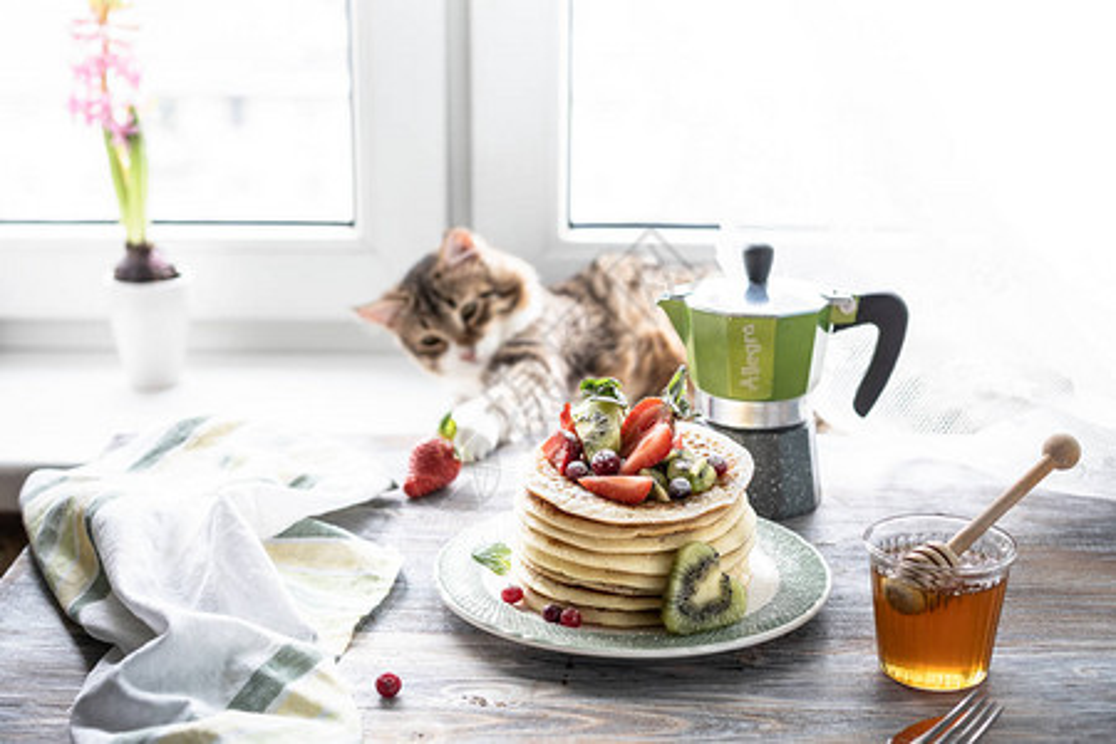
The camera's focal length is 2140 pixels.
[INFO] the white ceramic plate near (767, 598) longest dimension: 21 centimeters.
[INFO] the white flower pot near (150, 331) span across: 8 centimeters.
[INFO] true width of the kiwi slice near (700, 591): 4 centimeters.
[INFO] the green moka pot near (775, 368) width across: 16 centimeters.
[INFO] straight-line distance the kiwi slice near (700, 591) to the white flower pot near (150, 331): 70 centimeters.
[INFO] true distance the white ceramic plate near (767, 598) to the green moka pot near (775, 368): 17 centimeters.
